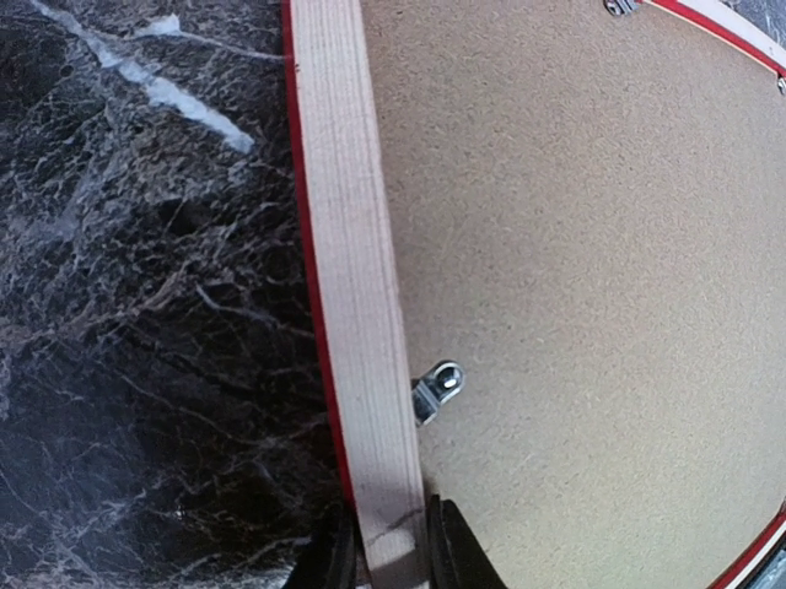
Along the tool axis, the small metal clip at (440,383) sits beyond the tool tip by 2.4 centimeters.
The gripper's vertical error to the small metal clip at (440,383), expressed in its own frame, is 2.4 centimeters up.
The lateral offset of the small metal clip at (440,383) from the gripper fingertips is 1.2 centimeters to the right.
